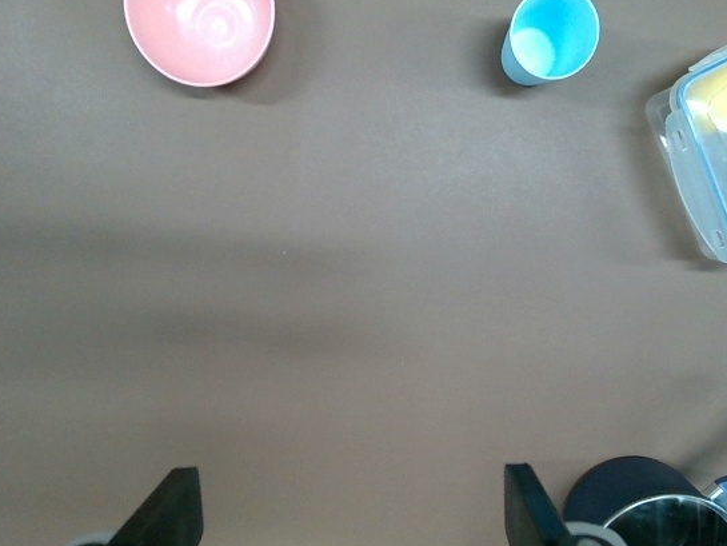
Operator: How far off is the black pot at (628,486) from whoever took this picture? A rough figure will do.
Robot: ~0.53 metres
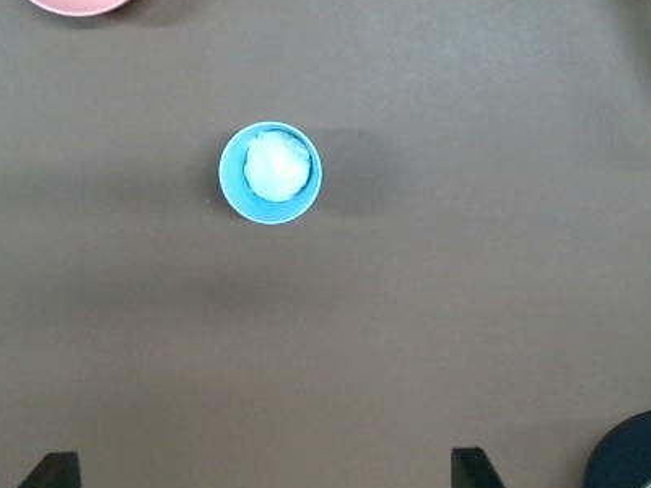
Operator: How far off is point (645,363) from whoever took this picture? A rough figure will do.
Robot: ~0.58 metres
